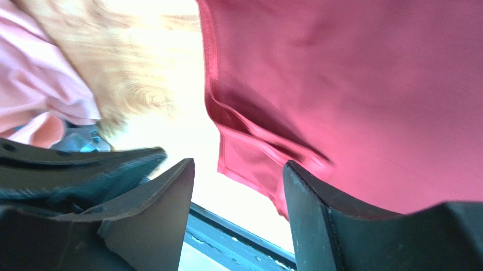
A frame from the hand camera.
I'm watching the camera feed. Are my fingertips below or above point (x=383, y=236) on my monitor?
above
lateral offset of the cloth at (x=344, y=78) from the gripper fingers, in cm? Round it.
7 cm to the right
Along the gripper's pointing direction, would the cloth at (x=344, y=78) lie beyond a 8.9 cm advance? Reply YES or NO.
NO
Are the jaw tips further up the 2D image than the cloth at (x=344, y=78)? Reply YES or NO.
NO
